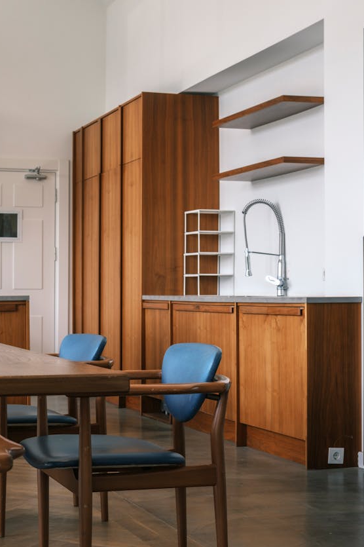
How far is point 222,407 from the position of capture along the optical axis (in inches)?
104

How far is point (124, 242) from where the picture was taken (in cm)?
750

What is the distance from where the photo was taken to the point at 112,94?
9148 millimetres

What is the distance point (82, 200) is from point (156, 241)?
205 cm

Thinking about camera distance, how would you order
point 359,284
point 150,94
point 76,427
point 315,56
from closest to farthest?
1. point 76,427
2. point 359,284
3. point 315,56
4. point 150,94

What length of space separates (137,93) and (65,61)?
135 cm

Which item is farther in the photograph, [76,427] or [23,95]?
[23,95]

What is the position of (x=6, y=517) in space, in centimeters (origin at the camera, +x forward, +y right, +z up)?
(358, -75, -105)

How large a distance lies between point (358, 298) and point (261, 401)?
35.4 inches

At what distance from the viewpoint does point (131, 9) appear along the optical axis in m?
8.55

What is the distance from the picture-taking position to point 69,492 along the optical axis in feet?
13.5

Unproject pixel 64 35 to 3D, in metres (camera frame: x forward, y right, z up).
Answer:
(9.25, -1.30, 2.64)

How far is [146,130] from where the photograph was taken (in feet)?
23.1

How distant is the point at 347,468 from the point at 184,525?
6.56ft

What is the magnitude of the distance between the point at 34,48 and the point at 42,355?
6906 mm

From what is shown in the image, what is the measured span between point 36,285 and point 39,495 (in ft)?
20.6

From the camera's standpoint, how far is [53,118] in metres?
9.20

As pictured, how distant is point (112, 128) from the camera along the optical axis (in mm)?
7841

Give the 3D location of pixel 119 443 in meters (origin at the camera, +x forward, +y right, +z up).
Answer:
(2.82, -0.21, -0.57)

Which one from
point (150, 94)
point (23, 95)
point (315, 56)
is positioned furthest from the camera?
point (23, 95)

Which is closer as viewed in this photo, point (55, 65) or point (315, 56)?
point (315, 56)

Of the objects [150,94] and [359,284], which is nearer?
[359,284]

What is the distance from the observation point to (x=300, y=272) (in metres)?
5.91
